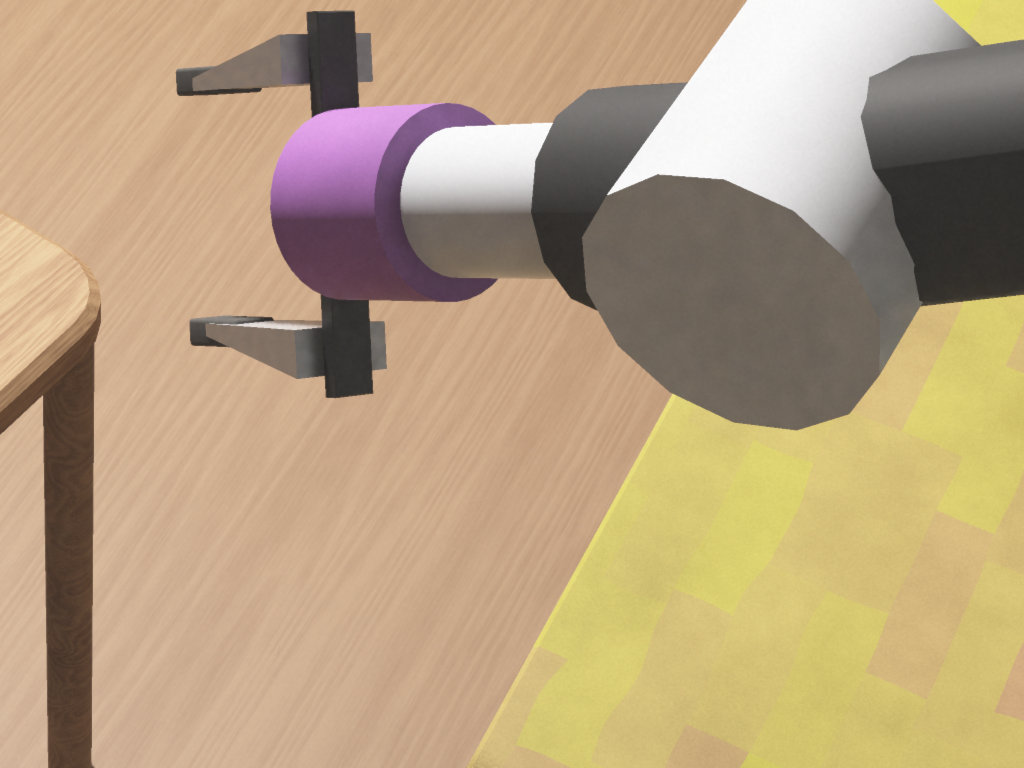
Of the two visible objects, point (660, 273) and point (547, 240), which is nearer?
point (660, 273)

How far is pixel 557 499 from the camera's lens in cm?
209.4

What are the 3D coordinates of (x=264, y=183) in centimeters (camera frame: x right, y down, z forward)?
(-19.0, -15.4, 226.0)

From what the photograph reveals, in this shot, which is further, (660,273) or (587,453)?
(587,453)

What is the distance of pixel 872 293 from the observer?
725 mm

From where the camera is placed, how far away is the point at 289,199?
89.1cm

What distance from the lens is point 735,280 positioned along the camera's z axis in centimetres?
74.1

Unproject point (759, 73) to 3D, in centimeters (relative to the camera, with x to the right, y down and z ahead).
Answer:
(6.3, -7.9, 75.1)

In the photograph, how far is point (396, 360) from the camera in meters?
2.161

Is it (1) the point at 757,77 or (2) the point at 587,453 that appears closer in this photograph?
(1) the point at 757,77

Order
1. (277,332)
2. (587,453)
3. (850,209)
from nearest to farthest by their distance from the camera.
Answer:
(850,209) → (277,332) → (587,453)

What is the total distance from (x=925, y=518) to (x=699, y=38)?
4.592ft

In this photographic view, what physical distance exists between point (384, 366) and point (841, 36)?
236 mm

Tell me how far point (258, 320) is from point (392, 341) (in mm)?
1213

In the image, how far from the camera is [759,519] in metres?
1.053

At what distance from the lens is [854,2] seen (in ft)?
2.514

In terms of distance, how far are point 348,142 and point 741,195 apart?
19.2 centimetres

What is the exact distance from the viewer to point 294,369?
91.6 cm

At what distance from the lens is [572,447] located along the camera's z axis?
6.976 feet

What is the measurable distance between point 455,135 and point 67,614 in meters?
0.950

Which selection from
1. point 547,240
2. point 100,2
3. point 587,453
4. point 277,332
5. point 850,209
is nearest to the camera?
point 850,209

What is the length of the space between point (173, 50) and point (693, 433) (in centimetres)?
134.2

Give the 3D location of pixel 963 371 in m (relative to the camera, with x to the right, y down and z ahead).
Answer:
(0.170, -0.005, 1.109)
